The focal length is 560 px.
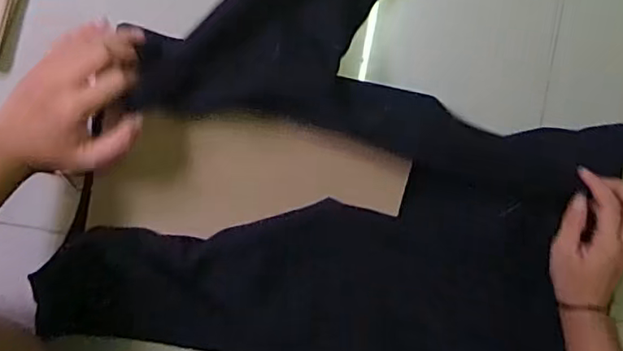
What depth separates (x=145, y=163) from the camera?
1.543 ft

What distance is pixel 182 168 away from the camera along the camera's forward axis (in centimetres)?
47.6

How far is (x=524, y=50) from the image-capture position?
1.807 feet

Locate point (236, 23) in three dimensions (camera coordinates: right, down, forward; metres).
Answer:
(-0.057, -0.116, 0.415)

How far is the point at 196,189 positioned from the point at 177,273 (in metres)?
0.072

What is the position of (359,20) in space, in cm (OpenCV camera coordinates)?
(4.2, -13.6, 47.9)

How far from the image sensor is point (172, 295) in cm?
48.2

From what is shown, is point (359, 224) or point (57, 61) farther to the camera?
point (359, 224)

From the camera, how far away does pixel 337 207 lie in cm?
50.8

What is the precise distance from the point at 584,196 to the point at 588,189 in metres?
0.011

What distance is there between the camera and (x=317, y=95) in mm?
460

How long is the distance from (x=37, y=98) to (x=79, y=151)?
4.6 centimetres

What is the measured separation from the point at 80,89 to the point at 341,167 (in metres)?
0.223

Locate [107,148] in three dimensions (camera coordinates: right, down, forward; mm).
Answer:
(-149, -21, 412)

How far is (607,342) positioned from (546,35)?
28.5 cm

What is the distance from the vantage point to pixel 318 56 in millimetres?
446

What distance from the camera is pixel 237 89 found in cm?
43.7

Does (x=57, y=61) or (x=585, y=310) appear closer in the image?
(x=57, y=61)

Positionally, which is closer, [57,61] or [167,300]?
[57,61]

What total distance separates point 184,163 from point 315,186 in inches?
4.55

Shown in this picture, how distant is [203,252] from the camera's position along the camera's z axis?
0.490 metres
